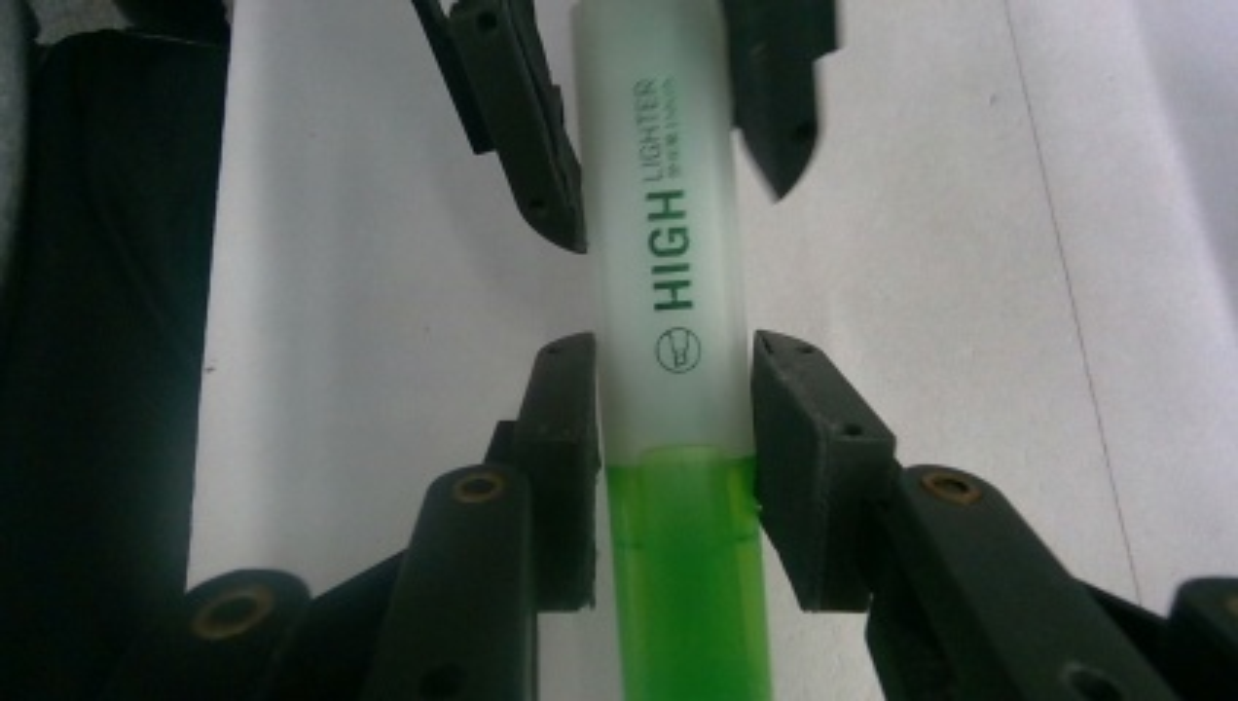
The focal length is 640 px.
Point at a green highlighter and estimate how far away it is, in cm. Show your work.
Position in the image: (652, 45)
Opposite edges: (600, 355), (745, 345)
Apparent size = √((745 − 600)² + (355 − 345)²) = 145 px
Real size ≈ 2.0 cm
Depth = focal length × real size / apparent size = 640 × 2.0 / 145 = 8.8 cm
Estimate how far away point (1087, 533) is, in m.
0.133
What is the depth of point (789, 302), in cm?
14.6
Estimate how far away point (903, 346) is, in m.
0.143
